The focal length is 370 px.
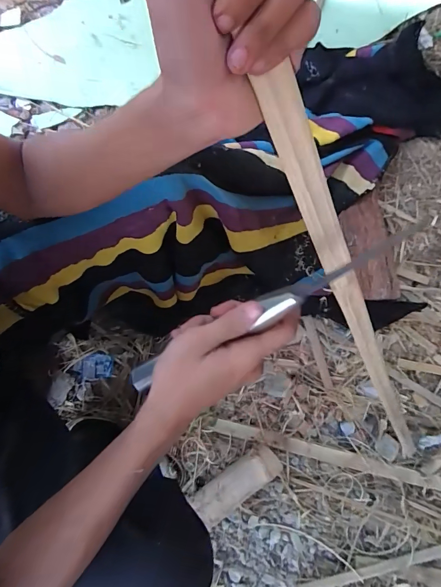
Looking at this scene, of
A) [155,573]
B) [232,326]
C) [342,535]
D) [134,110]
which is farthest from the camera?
[342,535]

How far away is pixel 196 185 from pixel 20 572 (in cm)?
40.0

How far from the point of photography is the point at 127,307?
847 millimetres

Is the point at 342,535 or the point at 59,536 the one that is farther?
the point at 342,535

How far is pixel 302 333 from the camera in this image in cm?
84.5

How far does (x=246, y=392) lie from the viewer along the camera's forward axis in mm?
809

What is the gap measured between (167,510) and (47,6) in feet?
4.066

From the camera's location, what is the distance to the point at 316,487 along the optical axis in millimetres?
779

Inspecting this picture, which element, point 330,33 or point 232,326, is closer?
point 232,326

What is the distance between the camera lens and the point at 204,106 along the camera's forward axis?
0.198 meters

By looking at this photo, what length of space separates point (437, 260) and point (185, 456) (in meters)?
0.754

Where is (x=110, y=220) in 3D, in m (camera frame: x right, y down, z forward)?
(-0.120, -0.080, 0.400)

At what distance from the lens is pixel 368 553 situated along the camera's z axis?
76.1 centimetres

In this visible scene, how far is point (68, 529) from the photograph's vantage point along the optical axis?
284 mm

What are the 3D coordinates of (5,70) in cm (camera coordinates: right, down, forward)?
(-56.8, -58.9, 96.6)

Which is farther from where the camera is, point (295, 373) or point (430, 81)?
point (430, 81)

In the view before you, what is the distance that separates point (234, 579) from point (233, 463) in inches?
8.71

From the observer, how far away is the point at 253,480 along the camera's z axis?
69.9cm

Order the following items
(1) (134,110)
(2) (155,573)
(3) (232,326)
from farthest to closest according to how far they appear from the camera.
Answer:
(2) (155,573)
(3) (232,326)
(1) (134,110)

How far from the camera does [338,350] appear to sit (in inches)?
33.05

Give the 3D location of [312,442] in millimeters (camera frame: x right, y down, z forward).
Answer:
(199, 326, 796)

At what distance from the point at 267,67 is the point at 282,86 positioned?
0.020m

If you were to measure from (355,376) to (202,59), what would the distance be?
0.792 meters
